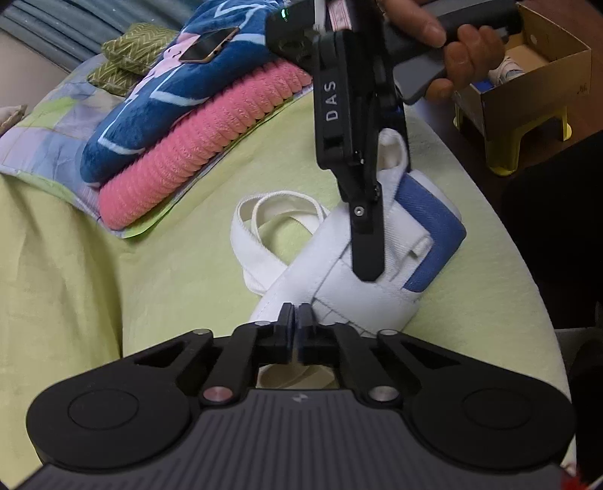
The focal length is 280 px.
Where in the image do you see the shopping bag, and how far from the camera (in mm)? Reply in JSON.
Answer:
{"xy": [362, 298], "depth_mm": 151}

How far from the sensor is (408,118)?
0.863 feet

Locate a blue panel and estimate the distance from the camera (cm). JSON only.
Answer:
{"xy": [433, 230], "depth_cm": 14.7}

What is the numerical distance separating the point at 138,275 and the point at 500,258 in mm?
542

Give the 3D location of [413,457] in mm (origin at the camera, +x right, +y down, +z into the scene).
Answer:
(21, 41, 40)

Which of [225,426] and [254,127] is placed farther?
[254,127]

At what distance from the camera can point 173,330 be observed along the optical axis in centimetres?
32.3

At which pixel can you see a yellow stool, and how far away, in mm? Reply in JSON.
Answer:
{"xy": [504, 152], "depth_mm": 453}

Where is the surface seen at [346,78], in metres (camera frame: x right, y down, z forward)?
(0.018, -0.073, 0.106)

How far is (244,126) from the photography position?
0.390 metres

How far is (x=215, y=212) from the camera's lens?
1.230 feet

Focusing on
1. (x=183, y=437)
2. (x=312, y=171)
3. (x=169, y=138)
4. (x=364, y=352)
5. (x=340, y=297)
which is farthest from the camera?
(x=169, y=138)

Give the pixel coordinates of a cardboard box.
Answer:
[535, 72]

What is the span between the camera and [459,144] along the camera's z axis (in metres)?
0.588

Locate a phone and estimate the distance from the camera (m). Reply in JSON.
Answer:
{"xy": [209, 45], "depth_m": 0.323}

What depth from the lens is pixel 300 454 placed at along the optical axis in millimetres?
43

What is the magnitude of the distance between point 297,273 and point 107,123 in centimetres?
51.9

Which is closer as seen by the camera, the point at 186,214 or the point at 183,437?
the point at 183,437

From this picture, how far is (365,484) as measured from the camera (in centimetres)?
3.5

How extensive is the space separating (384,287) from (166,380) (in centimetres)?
12.1

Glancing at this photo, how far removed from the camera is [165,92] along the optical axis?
1.117 ft

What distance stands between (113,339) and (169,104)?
0.415 meters
